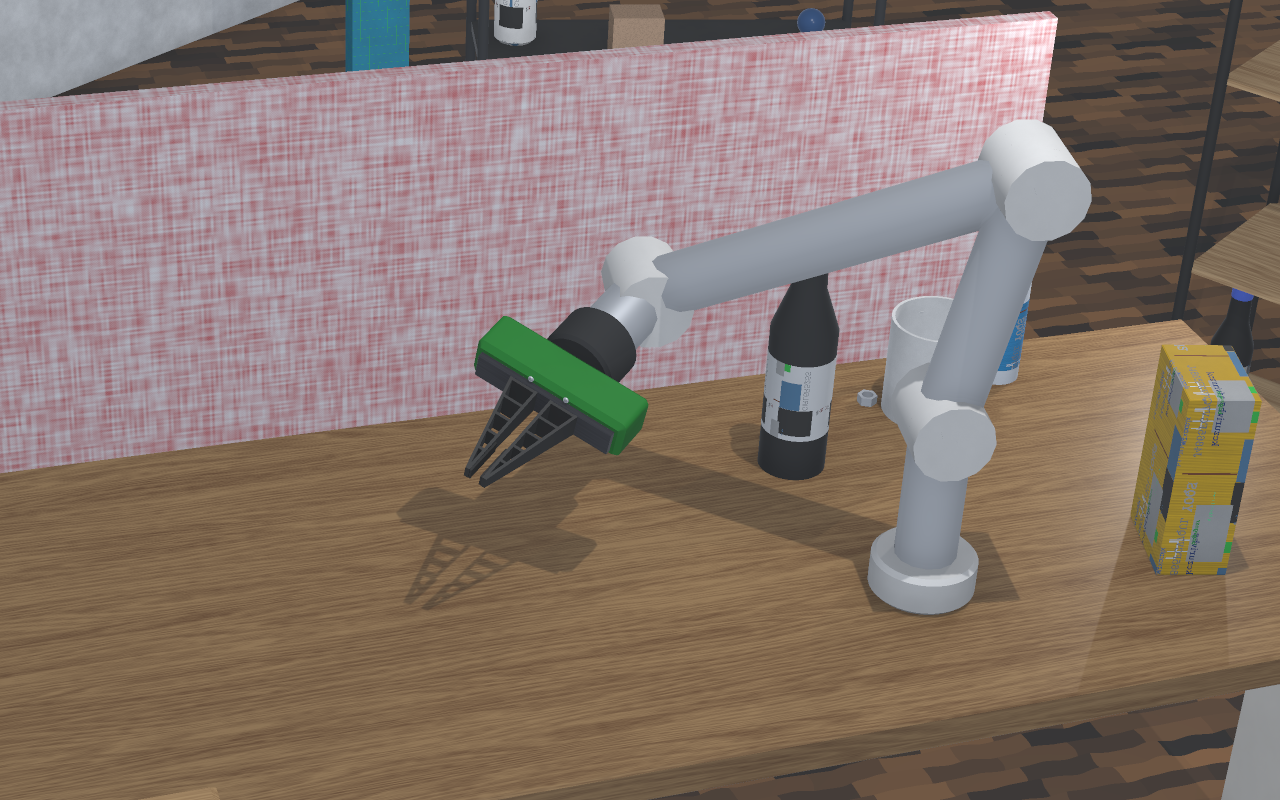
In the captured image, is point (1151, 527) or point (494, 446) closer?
point (494, 446)

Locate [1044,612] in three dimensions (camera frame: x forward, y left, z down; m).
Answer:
(2.124, -0.332, 0.175)

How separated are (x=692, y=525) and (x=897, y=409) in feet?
0.76

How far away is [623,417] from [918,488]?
244 millimetres

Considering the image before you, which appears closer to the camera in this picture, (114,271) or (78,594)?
(78,594)

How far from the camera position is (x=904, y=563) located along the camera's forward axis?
211.2 centimetres

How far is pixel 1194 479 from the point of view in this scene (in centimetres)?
213.3

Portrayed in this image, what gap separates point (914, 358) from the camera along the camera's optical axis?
2.33m

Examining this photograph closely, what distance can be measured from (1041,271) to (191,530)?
2.23 meters

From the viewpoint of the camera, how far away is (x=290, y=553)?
2.13m

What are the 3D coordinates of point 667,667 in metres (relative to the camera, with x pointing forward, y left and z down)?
(2.031, -0.022, 0.210)

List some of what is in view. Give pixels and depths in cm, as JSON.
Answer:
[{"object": "bottle", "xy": [799, 382], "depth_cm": 222.5}, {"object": "nut", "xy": [867, 398], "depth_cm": 238.8}]

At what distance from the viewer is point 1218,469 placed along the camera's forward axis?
212.9 centimetres

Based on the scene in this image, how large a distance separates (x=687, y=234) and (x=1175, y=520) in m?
0.76

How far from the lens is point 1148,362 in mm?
2494

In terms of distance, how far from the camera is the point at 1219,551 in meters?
2.17

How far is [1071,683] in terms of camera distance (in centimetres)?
204.3

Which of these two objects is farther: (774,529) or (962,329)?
(774,529)
